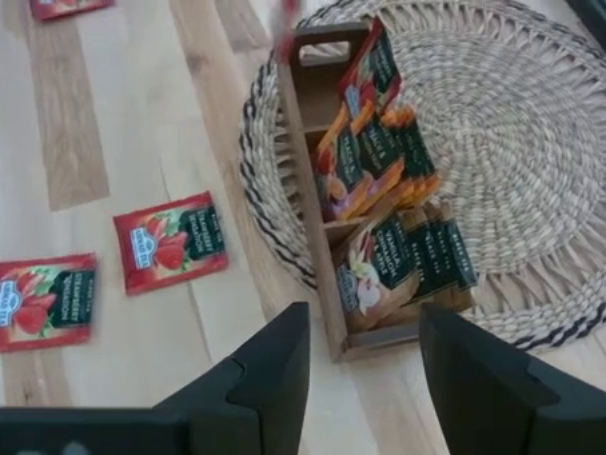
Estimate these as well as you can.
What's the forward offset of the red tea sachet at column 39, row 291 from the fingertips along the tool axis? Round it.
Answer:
18 centimetres
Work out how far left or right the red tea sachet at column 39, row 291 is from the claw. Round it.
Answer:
left by 21 centimetres
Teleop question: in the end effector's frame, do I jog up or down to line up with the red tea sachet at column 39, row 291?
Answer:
down
